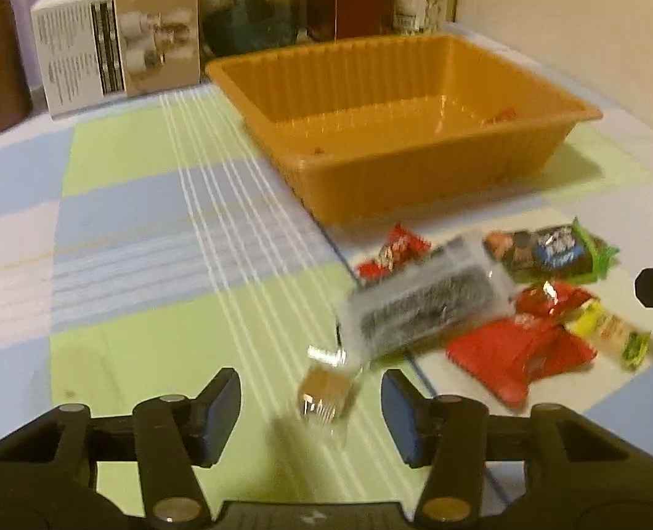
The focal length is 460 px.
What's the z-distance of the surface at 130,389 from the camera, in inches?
7.9in

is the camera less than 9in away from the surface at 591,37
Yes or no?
No

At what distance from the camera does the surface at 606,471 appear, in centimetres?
6.3cm

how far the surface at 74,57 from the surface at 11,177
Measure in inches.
6.1in

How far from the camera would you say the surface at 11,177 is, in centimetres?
34.6cm

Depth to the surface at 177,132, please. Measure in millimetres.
401mm

